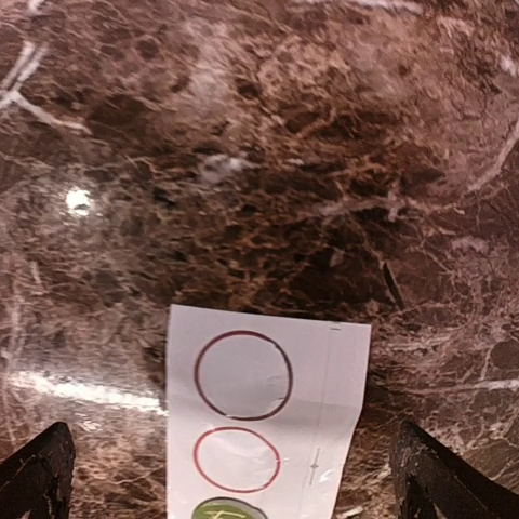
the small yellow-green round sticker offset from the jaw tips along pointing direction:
0.9 centimetres
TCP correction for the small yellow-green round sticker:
left 0.4 centimetres, down 5.7 centimetres
